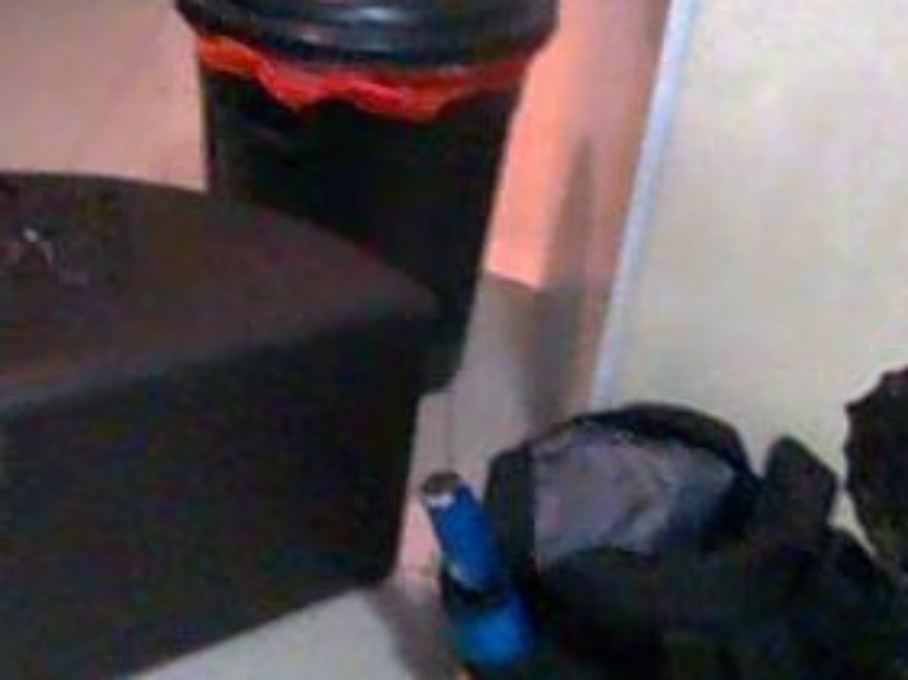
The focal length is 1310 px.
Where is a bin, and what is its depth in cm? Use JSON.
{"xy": [365, 46], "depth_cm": 105.8}
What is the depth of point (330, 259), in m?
0.951
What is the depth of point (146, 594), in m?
0.941
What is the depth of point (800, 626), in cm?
88.6
